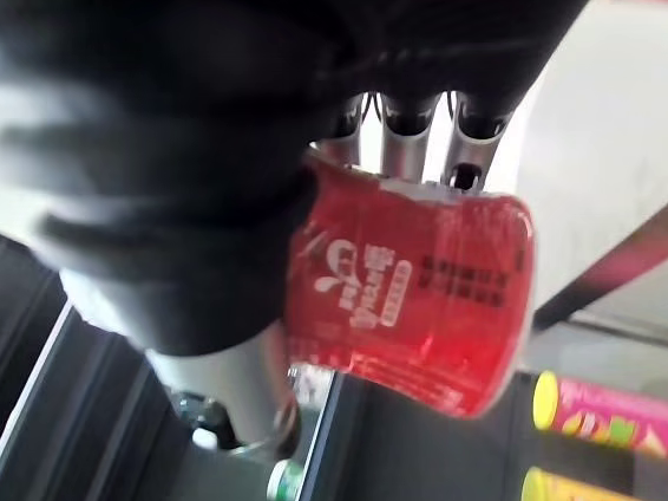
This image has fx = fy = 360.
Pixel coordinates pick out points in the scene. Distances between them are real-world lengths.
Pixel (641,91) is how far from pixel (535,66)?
234 mm
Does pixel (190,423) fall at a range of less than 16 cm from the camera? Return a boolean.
true
